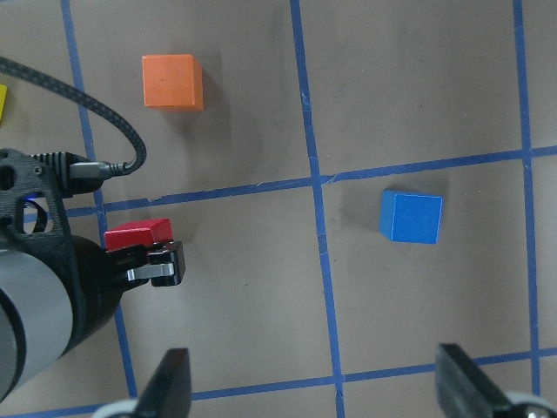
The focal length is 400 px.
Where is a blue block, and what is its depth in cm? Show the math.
Pixel: (411, 215)
Edge pixels: (380, 214), (440, 220)
Size in the image = √((440 − 380)² + (220 − 214)²) = 60 px
True size ≈ 6.2 cm
Depth = focal length × true size / size in the image = 400 × 6.2 / 60 = 41.3 cm
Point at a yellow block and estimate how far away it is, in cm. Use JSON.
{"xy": [3, 87], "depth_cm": 42.4}
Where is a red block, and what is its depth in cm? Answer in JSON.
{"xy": [148, 232], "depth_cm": 38.7}
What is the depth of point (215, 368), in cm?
47.7
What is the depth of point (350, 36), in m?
0.429
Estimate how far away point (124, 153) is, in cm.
44.5
